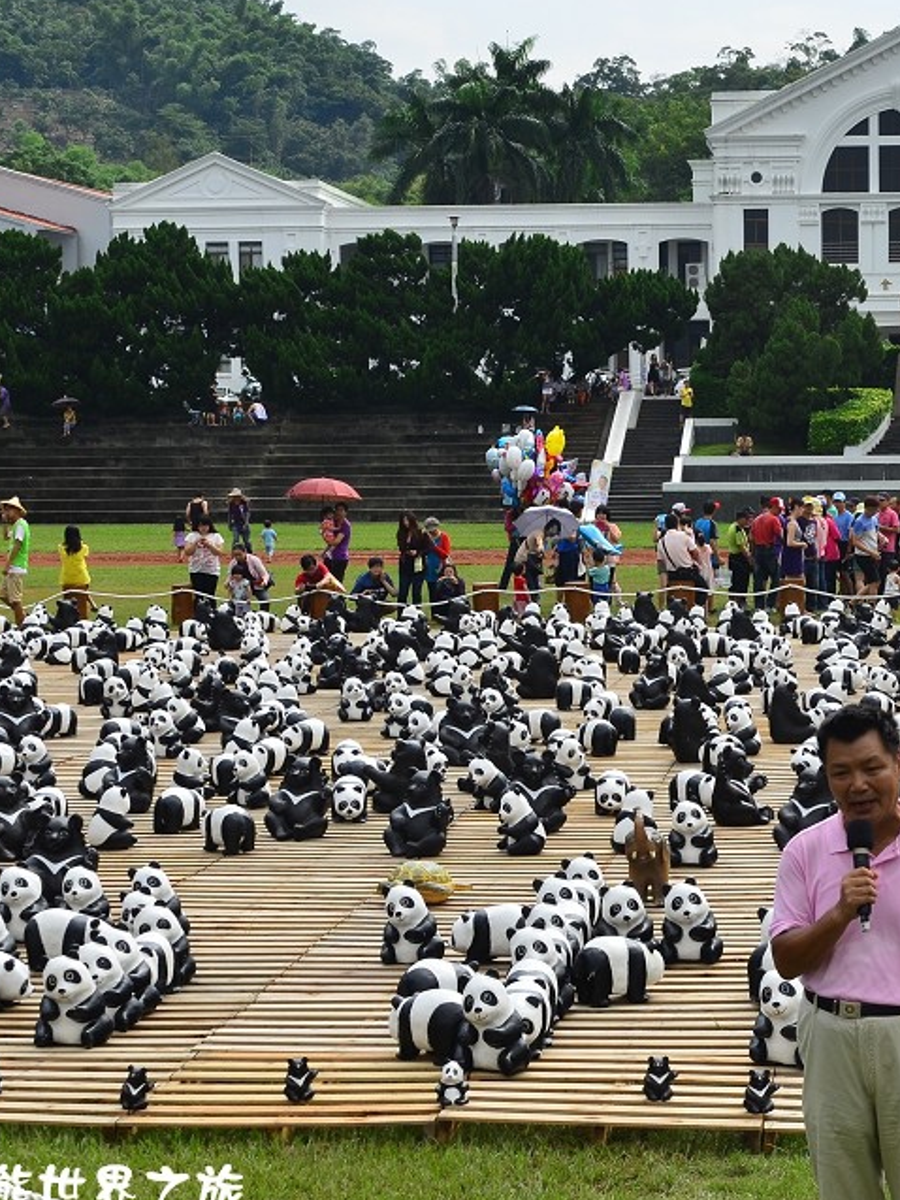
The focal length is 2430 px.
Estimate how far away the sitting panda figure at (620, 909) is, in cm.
1213.3
